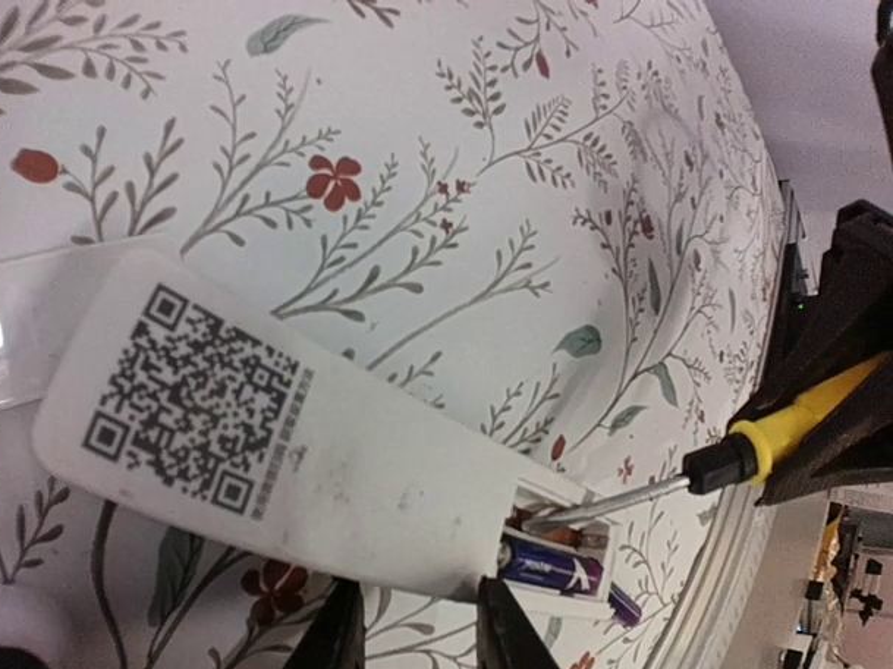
Of the yellow-handled screwdriver and the dark blue battery, the one the claw is nearest to is the dark blue battery.
